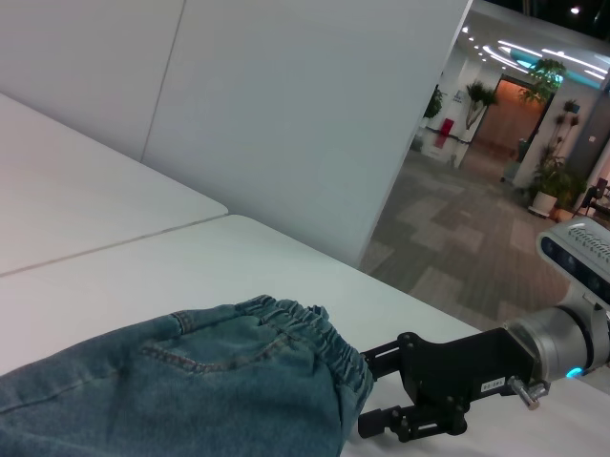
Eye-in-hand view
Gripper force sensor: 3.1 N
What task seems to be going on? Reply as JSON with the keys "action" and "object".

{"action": "handling or folding", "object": "denim garment"}

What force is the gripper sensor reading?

The gripper force sensor reads 3.1 N.

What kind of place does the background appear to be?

It looks like an indoor office space with a grey floor and potted plants.

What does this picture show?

A black and silver robot gripper is at the elasticated end of a blue denim garment lying on a white surface, with an office-like space with plants in the background.

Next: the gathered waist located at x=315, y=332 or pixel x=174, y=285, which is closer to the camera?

gathered waist located at x=315, y=332

